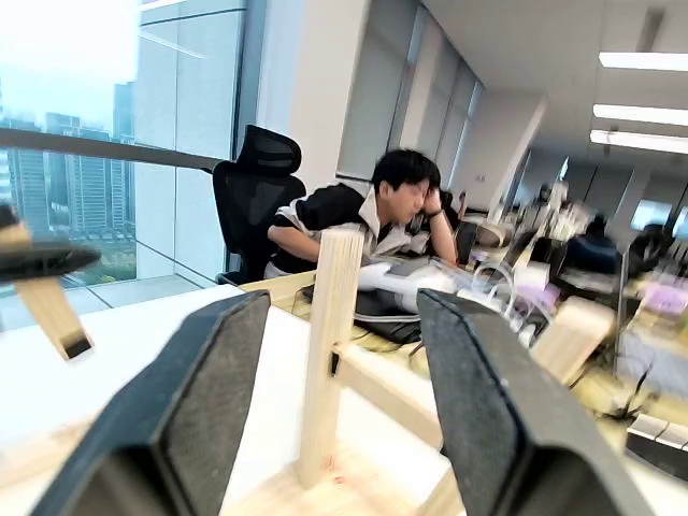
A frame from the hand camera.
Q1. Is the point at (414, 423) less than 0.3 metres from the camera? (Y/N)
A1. Y

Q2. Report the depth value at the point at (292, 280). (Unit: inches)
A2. About 34.1 inches

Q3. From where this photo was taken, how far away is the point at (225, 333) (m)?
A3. About 0.072 metres

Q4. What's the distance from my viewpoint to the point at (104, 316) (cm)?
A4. About 53.4 centimetres

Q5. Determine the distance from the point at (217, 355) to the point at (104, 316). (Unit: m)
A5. About 0.592 metres

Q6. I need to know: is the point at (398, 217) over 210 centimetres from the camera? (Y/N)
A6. N

